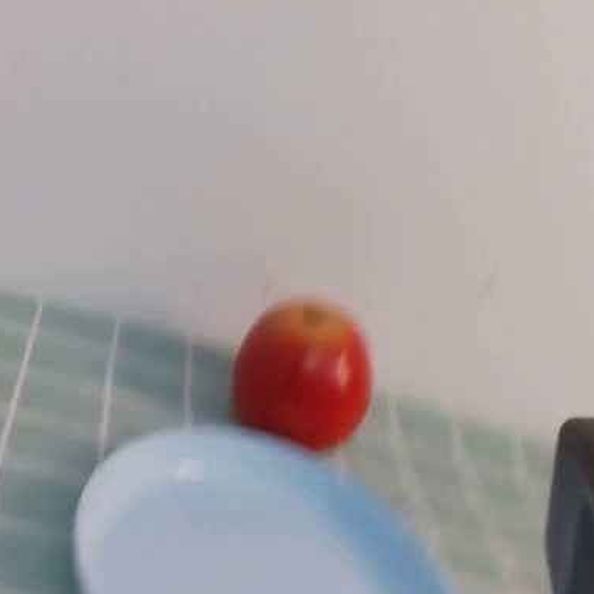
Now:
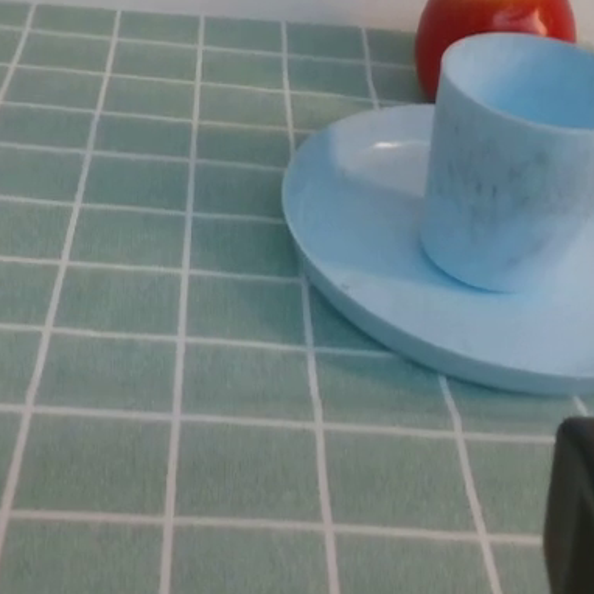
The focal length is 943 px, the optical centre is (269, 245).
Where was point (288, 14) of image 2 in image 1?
[124, 316]
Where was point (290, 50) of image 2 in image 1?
[118, 350]
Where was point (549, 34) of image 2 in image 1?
[348, 388]
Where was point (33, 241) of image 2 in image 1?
out of view
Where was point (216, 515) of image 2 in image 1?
out of view
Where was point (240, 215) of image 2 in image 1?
[34, 521]
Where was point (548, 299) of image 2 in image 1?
out of view
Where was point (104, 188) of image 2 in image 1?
out of view
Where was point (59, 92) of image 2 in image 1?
out of view
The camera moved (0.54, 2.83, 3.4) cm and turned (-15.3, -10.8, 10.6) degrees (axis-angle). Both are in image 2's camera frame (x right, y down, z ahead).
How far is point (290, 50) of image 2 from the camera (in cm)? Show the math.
In image 1: (118, 350)
Lens distortion: small
Corrected for the turn = (118, 350) rotated by (15.3, 10.8, -10.6) degrees = (295, 107)
Parallax in y = 107 - 50 = 57 px
Pixels from centre = 107 - 245 = -138 px
Depth = (focal length × move down - pixels from centre × move ahead) / parallax = (943 × 2.83 - (-138) × 3.4) / 57 = (2668.69 - (-469.2)) / 57 = 3137.89 / 57 = 55.1 cm
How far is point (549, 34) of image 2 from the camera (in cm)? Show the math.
In image 1: (348, 388)
Lens distortion: small
Corrected for the turn = (348, 388) rotated by (15.3, 10.8, -10.6) degrees = (534, 101)
Parallax in y = 101 - 34 = 67 px
Pixels from centre = 101 - 245 = -144 px
Depth = (focal length × move down - pixels from centre × move ahead) / parallax = (943 × 2.83 - (-144) × 3.4) / 67 = (2668.69 - (-489.6)) / 67 = 3158.29 / 67 = 47.1 cm
